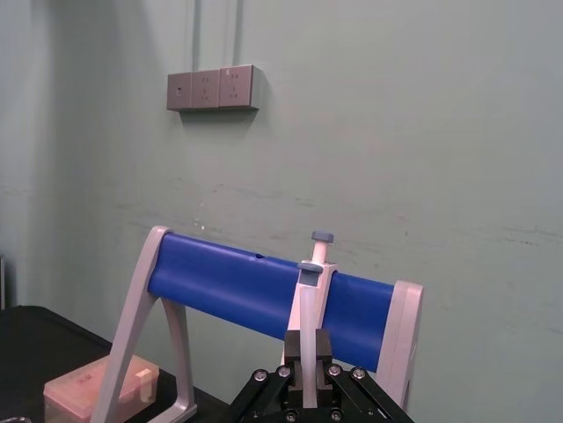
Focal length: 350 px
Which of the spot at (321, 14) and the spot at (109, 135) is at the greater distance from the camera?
The spot at (109, 135) lies farther out.
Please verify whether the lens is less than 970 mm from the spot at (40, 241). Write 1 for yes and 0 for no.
0
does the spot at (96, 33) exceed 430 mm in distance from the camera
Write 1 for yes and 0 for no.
1
